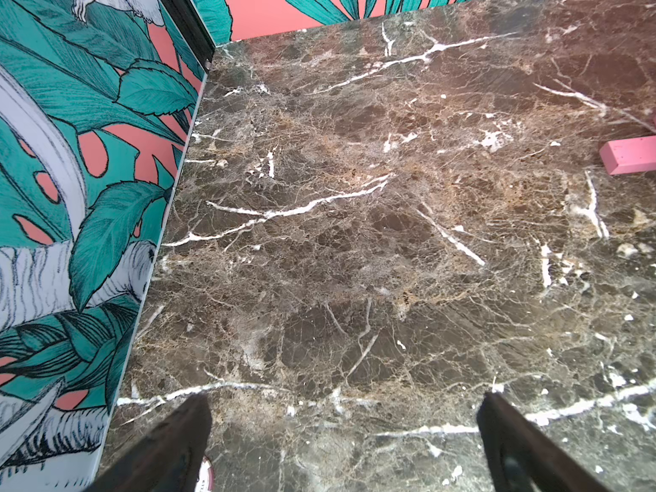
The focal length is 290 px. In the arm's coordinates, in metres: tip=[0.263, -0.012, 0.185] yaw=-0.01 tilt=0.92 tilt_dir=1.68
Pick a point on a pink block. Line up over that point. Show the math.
Pink block: at (651, 153)
Going straight down, the gripper lands at: (373, 397)
Offset right in the image ≈ 0.278 m
Offset up in the image ≈ 0.196 m
Image right, in the arm's axes = (cos(yaw), sin(yaw)) = (cos(-0.01), sin(-0.01)) = (1.000, -0.010)
Image up, in the arm's axes = (-sin(yaw), cos(yaw)) = (0.010, 1.000)
Move = offset right × image right + offset up × image up = 0.278 × (1.000, -0.010) + 0.196 × (0.010, 1.000) = (0.280, 0.193) m
New position = tip + move = (0.263, -0.012) + (0.280, 0.193) = (0.543, 0.181) m
Length of the move = √(0.280² + 0.193²) = 0.340 m
Lined up before moving (within 0.02 m)? 0.340 ≥ 0.02, so no
